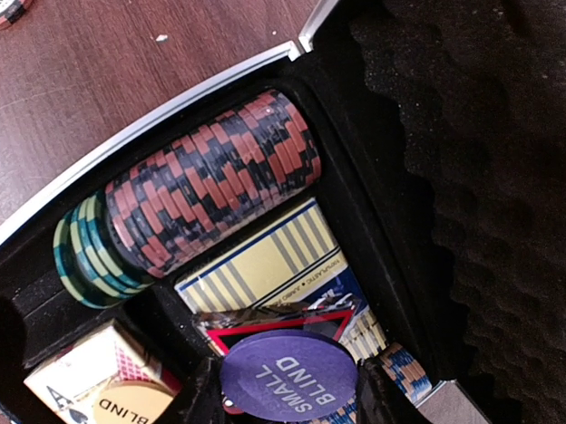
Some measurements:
How far away from the viewer does the surface at (427, 315) sit? No need to be exact. Reply in plain English. -> About 129 millimetres from the camera.
Check which of the surface at (92, 415) and the surface at (375, 41) is farther from the camera. Reply in plain English. -> Looks like the surface at (92, 415).
camera to the surface at (505, 394) distance pls
No need to be exact. Reply in plain English. -> About 110 millimetres from the camera.
What's the depth of the surface at (204, 37) in this frame? No need to be exact. Reply in plain English. -> 124 millimetres from the camera.
What's the straight distance from the surface at (427, 315) over to the surface at (204, 37)? No need to be exact. Reply in plain English. -> Looks like 167 millimetres.
If I'm looking through this camera, how far away is the surface at (429, 375)? No need to be exact. Reply in plain English. -> I'd say 138 millimetres.
I'd like to know the distance between the surface at (92, 415) and the surface at (375, 41). No need to be exact. Reply in plain English. -> Straight line: 191 millimetres.
Estimate depth: the surface at (297, 234). No need to be exact. Reply in plain English. -> Roughly 122 millimetres.
